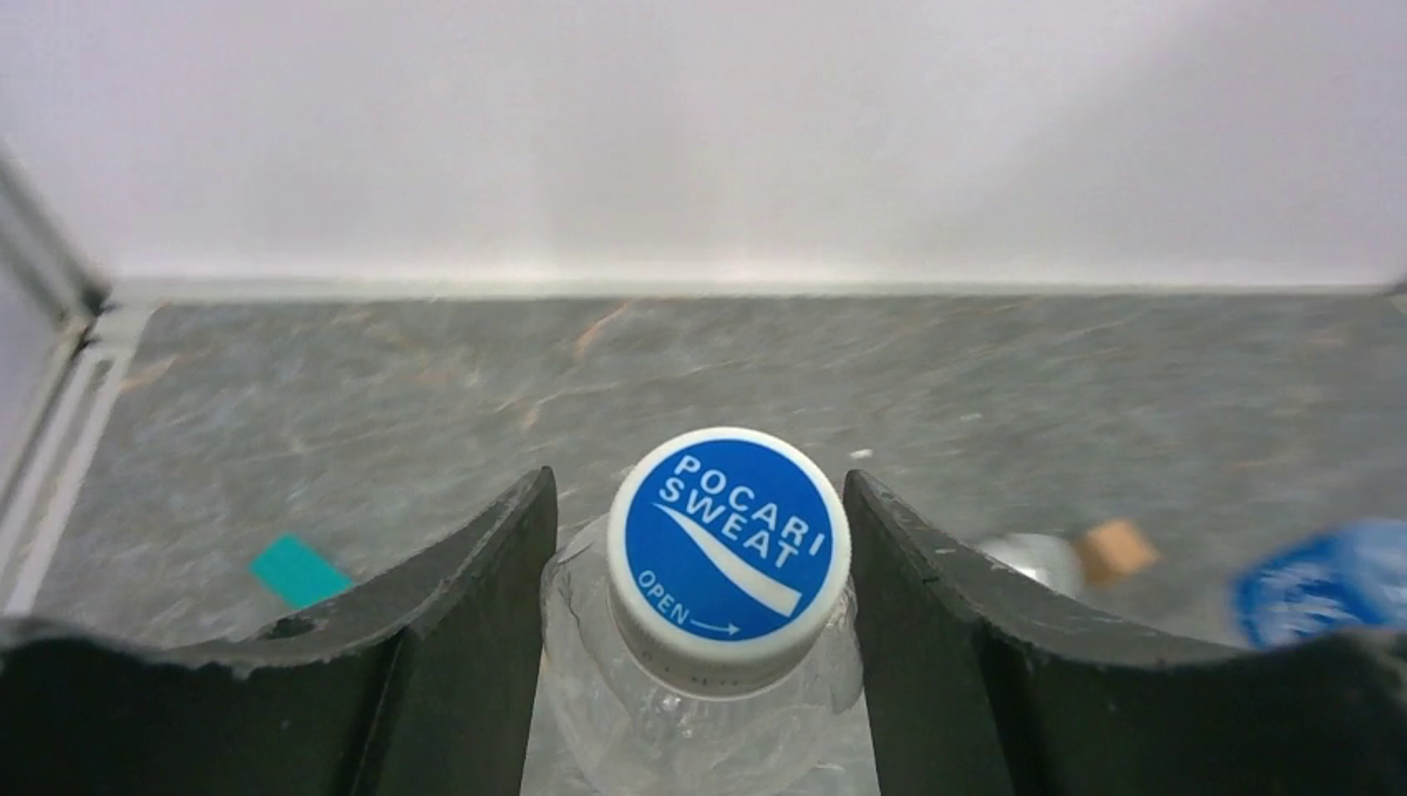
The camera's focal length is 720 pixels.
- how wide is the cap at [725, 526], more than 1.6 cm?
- Yep
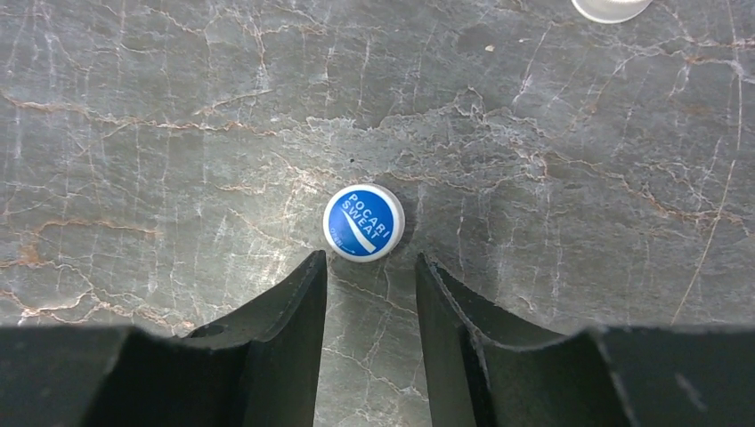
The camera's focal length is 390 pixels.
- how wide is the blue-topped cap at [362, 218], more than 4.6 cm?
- Nope
